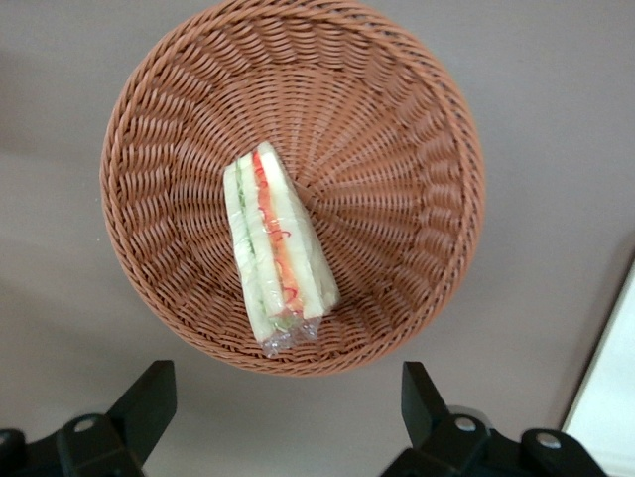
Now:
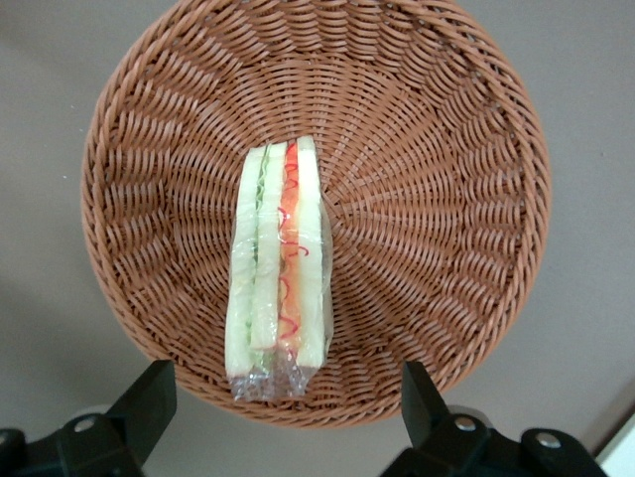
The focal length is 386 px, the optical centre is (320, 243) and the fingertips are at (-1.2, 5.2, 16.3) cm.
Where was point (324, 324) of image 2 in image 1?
[318, 282]
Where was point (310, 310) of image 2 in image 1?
[301, 276]
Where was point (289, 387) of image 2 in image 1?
[302, 336]
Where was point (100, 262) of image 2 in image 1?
[131, 269]
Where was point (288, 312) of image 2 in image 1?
[286, 283]
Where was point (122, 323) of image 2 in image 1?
[157, 314]
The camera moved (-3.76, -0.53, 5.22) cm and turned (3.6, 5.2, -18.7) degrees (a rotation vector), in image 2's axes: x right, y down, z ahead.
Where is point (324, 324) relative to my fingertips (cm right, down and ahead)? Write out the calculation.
In image 1: (318, 282)
Lens distortion: small
With the camera's turn undone = (318, 282) rotated by (-3.6, -5.2, 18.7) degrees = (267, 298)
Shift in x = 267 - 324 = -57 px
Pixels from centre = 267 - 320 = -53 px
Depth = (focal length · move right - pixels from centre · move ahead) / shift = (386 · (-3.76) - (-53) · 5.22) / (-57) = (-1451.36 - (-276.66)) / (-57) = -1174.7 / (-57) = 20.6 cm
Right of the camera = (x - centre x) · depth / focal length = (324 - 320) · 20.6 / 386 = 0.2 cm
Down from the camera = (y - centre y) · depth / focal length = (324 - 243) · 20.6 / 386 = 4.3 cm
Offset = (right, down, depth) - fingertips = (0.2, 4.3, 20.6) - (-1.2, 5.2, 16.3) = (1.4, -0.9, 4.3) cm
Between the fingers? no
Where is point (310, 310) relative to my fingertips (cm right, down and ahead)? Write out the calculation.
In image 1: (301, 276)
Lens distortion: small
With the camera's turn undone = (301, 276) rotated by (-3.6, -5.2, 18.7) degrees = (252, 287)
Shift in x = 252 - 310 = -58 px
Pixels from centre = 252 - 320 = -68 px
Depth = (focal length · move right - pixels from centre · move ahead) / shift = (386 · (-3.76) - (-68) · 5.22) / (-58) = (-1451.36 - (-354.96)) / (-58) = -1096.4 / (-58) = 18.9 cm
Right of the camera = (x - centre x) · depth / focal length = (310 - 320) · 18.9 / 386 = -0.5 cm
Down from the camera = (y - centre y) · depth / focal length = (310 - 243) · 18.9 / 386 = 3.3 cm
Offset = (right, down, depth) - fingertips = (-0.5, 3.3, 18.9) - (-1.2, 5.2, 16.3) = (0.7, -1.9, 2.6) cm
Between the fingers? no
